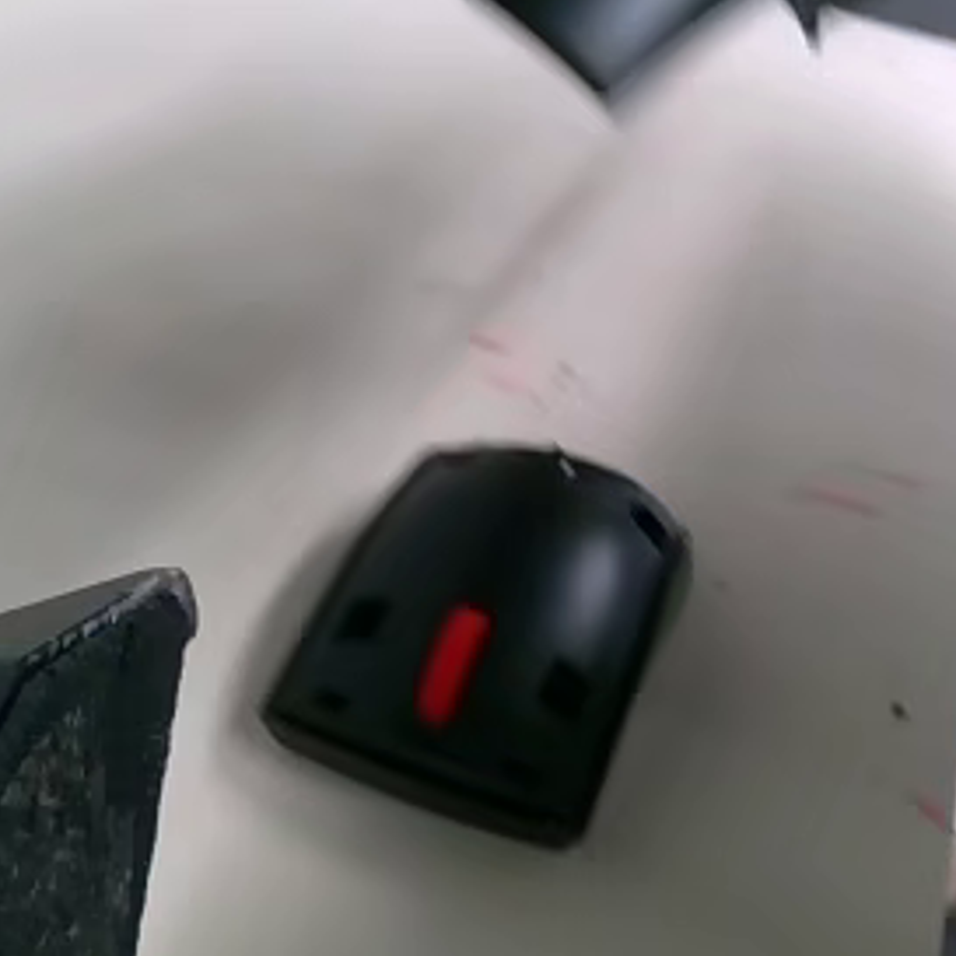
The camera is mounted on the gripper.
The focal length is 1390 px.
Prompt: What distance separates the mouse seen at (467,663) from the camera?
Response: 8.7 inches.

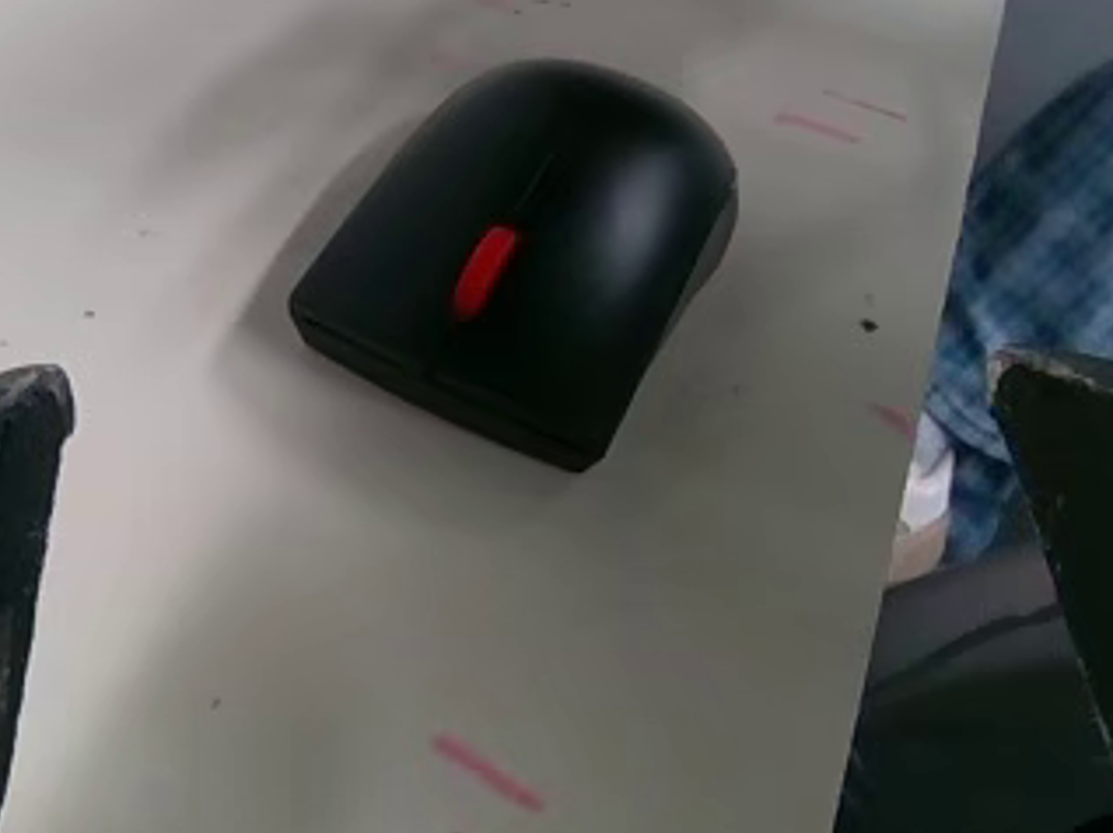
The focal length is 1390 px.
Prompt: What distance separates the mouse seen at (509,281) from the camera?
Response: 9.0 inches.

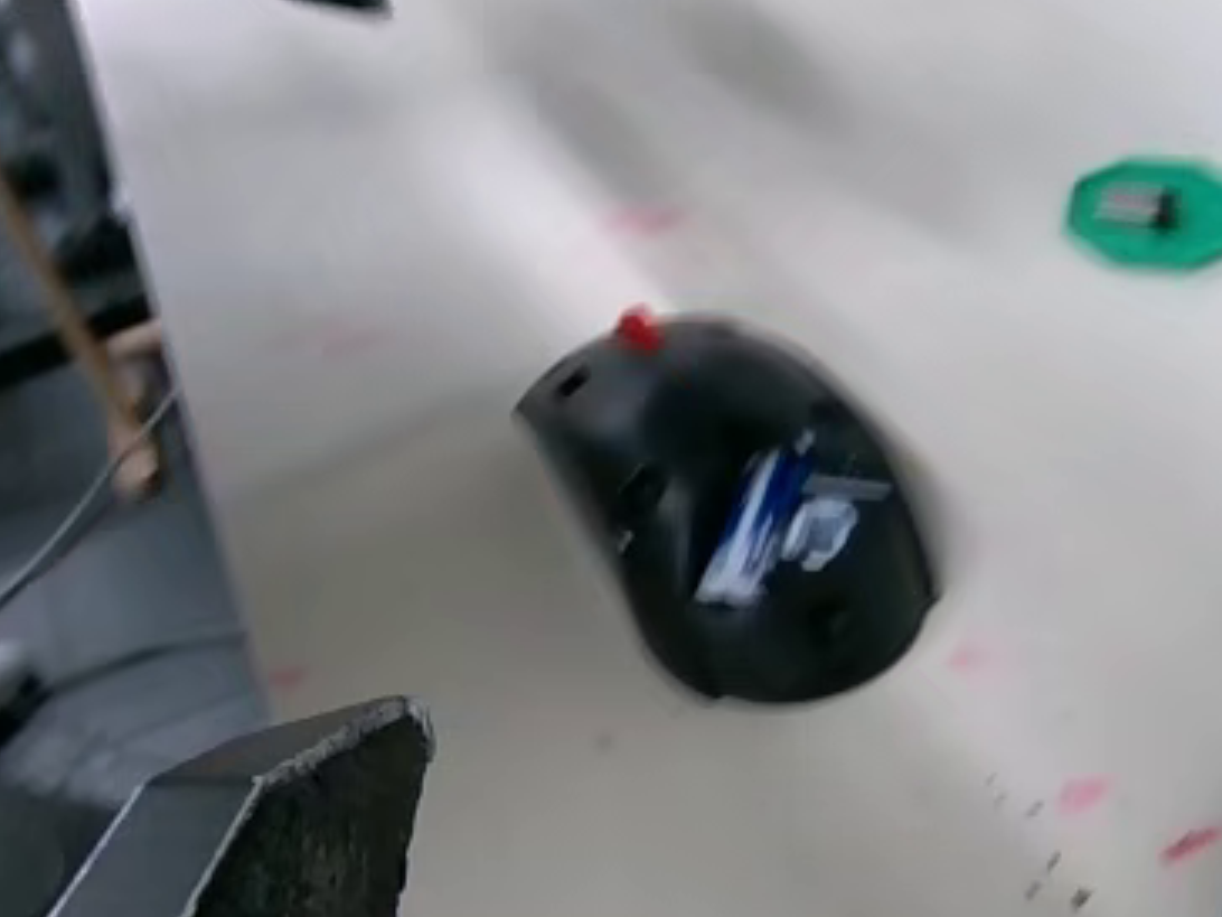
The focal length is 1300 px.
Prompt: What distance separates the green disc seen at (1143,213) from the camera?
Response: 12.5 inches.

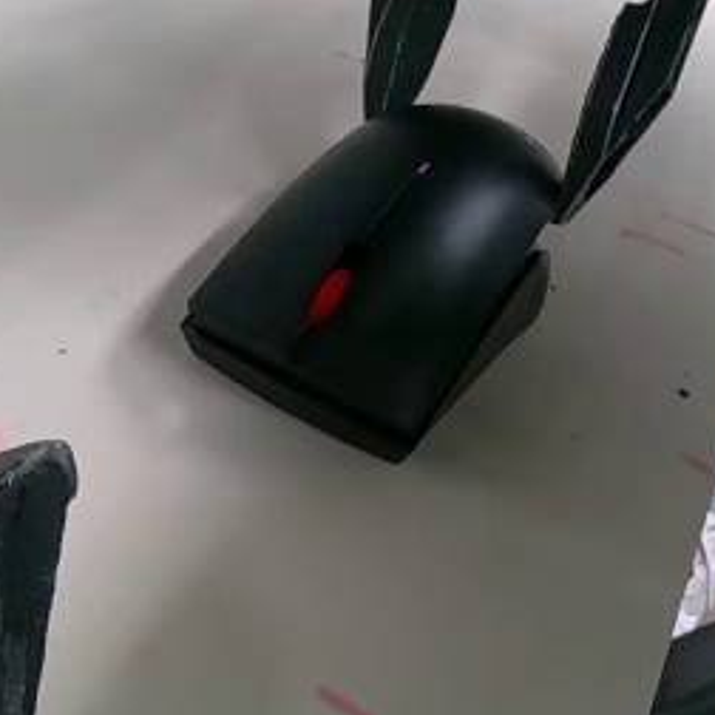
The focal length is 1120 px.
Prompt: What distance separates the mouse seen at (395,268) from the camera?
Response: 9.5 inches.

